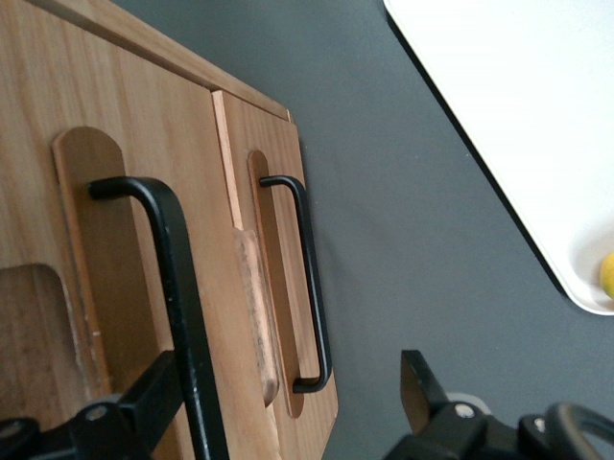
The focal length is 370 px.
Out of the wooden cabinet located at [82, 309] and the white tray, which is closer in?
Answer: the wooden cabinet
